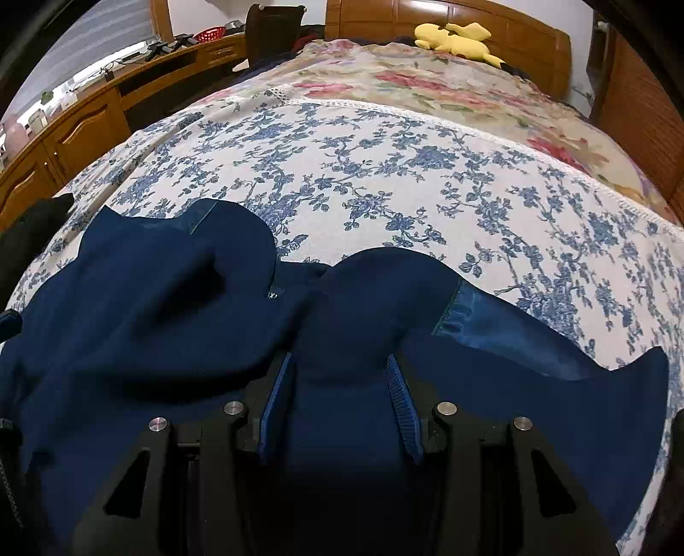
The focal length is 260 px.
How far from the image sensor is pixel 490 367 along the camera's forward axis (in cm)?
11.4

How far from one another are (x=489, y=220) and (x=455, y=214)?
0.104ft

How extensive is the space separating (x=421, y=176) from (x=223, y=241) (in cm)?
18.7

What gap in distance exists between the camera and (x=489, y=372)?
0.111m

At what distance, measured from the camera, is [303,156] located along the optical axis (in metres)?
0.259

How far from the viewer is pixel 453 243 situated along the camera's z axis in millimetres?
181

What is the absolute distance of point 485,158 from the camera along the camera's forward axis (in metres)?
0.262

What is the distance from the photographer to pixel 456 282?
0.147 m

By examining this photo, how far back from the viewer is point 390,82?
0.505m

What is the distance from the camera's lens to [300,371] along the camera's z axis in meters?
0.113

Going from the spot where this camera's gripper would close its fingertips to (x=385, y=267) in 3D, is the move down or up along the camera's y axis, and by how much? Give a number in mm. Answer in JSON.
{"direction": "up", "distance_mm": 52}

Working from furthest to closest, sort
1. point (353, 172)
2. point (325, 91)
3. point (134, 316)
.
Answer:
point (325, 91) > point (353, 172) > point (134, 316)

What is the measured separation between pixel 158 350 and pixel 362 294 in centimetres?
10.8

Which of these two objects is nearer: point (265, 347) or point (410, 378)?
point (410, 378)

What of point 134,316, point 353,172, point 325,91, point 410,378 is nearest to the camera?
point 410,378

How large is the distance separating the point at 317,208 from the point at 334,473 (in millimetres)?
183

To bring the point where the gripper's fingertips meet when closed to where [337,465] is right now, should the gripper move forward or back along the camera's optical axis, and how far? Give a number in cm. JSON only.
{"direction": "back", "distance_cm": 5.1}

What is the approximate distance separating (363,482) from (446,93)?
0.726 m

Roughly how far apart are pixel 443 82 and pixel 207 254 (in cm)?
84.7

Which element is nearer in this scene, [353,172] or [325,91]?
[353,172]

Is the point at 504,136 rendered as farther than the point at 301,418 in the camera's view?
Yes

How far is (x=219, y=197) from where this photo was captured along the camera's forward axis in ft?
0.740

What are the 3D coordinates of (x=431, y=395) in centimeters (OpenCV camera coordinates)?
(2.9, 3.2, 7.9)

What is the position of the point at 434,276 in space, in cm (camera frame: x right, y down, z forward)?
(5.4, -1.0, 14.6)

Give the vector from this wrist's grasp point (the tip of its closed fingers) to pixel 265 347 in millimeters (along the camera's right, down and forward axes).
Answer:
(-34, -13, -15)

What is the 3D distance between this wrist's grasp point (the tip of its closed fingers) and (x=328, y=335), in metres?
0.021

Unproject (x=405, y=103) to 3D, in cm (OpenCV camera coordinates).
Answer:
(11.6, -34.4, 38.2)
